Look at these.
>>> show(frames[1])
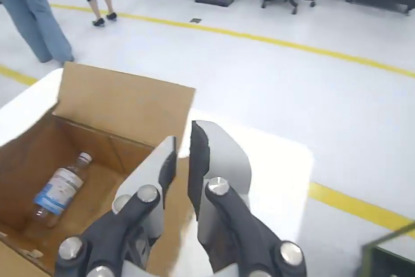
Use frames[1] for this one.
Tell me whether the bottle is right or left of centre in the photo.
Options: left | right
left

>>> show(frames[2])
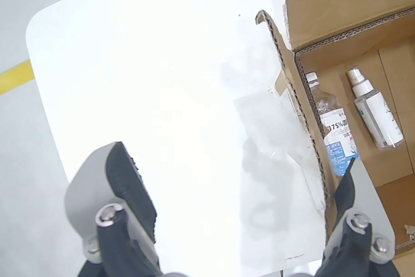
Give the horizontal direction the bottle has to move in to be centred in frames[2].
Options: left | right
left

